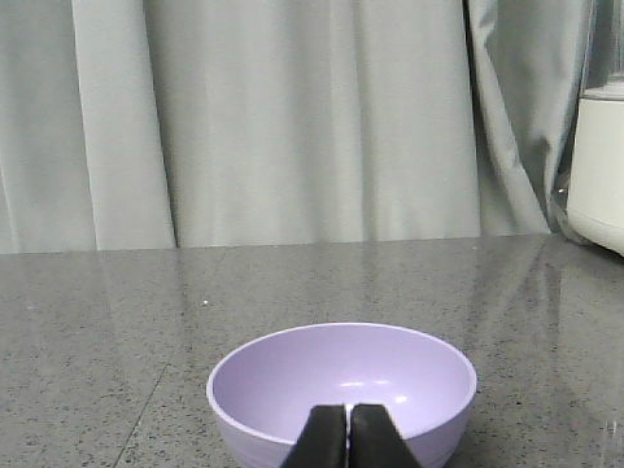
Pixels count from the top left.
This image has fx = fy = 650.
(1) Tell me whether the jaws would still fall short of the bowl @ 340,390 once pushed 400 mm along their axis. Answer in JSON.
Solution: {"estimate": false}
(2) How far left or right should I steer the arm to line up with the bowl @ 340,390 (millimetres)? Answer in JSON. Count left as positive.
Solution: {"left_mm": 3}
